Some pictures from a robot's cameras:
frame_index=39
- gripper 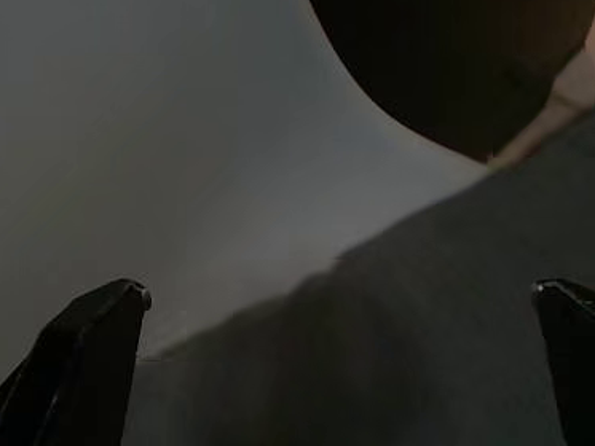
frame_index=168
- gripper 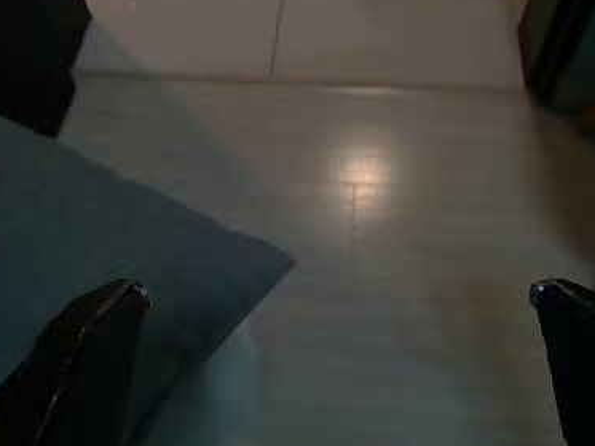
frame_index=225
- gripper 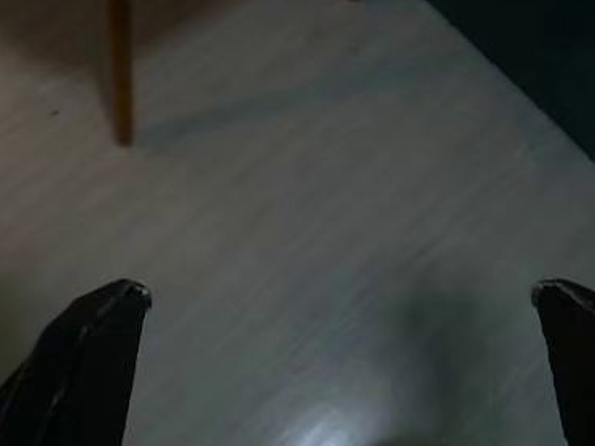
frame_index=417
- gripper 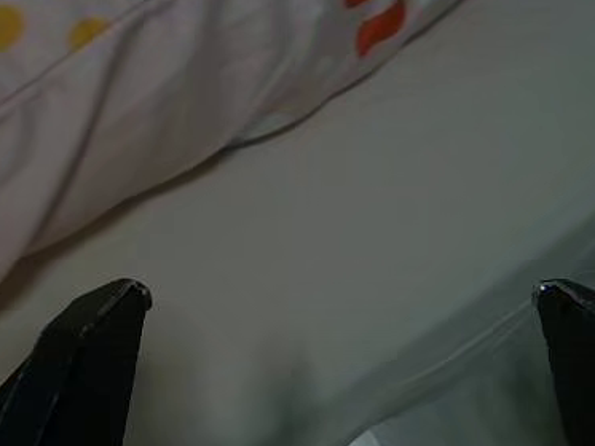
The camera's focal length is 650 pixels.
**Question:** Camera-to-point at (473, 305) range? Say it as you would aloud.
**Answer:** thirty-five centimetres

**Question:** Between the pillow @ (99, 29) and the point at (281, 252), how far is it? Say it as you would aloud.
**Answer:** fourteen centimetres

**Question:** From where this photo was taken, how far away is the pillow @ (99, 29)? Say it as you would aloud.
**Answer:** twenty-four centimetres

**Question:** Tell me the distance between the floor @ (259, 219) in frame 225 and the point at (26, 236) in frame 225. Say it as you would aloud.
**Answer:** twenty-seven centimetres

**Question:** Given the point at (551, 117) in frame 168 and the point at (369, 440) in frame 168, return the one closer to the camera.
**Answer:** the point at (369, 440) in frame 168

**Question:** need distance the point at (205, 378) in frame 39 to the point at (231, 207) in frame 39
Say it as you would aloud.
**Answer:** eleven centimetres

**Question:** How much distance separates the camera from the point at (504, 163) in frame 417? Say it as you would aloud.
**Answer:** thirty-eight centimetres

